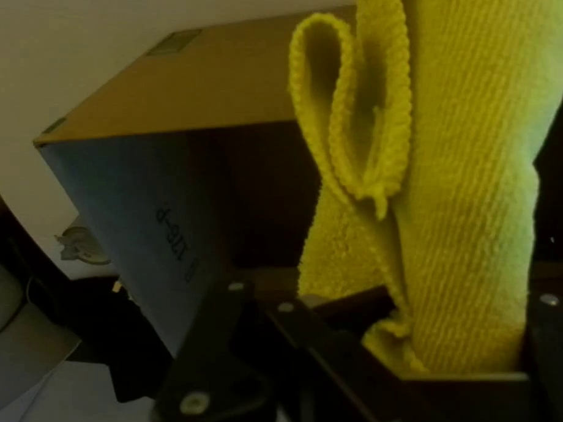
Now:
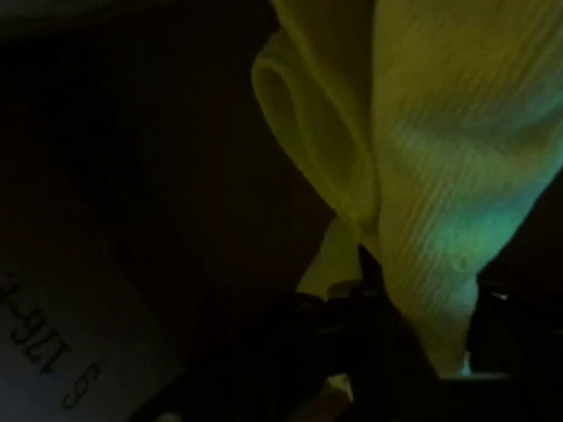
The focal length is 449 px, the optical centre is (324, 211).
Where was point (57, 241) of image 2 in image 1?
[182, 183]
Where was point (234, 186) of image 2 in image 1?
[280, 154]
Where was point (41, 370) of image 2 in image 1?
[177, 258]
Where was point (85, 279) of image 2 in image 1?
[193, 207]
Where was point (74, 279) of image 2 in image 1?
[188, 207]
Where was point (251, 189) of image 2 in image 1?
[291, 157]
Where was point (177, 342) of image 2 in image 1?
[231, 251]
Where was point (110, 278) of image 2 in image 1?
[203, 207]
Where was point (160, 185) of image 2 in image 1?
[229, 147]
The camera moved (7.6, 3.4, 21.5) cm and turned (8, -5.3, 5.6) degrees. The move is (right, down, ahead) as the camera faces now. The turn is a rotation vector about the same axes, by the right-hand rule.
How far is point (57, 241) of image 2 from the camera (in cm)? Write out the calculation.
In image 1: (182, 183)
Lens distortion: small
Without the rotation = (182, 183) rotated by (-8, 5.3, -5.6) degrees = (227, 257)
Shift in x = 227 - 57 = 170 px
Pixels from centre = 227 - 324 = -97 px
Depth = (focal length × move right - pixels from centre × move ahead) / shift = (449 × 7.6 - (-97) × 21.5) / 170 = (3412.4 - (-2085.5)) / 170 = 5497.9 / 170 = 32.3 cm
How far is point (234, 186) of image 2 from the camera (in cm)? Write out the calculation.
In image 1: (280, 154)
Lens distortion: small
Without the rotation = (280, 154) rotated by (-8, 5.3, -5.6) degrees = (320, 220)
Shift in x = 320 - 234 = 86 px
Pixels from centre = 320 - 324 = -4 px
Depth = (focal length × move right - pixels from centre × move ahead) / shift = (449 × 7.6 - (-4) × 21.5) / 86 = (3412.4 - (-86)) / 86 = 3498.4 / 86 = 40.7 cm
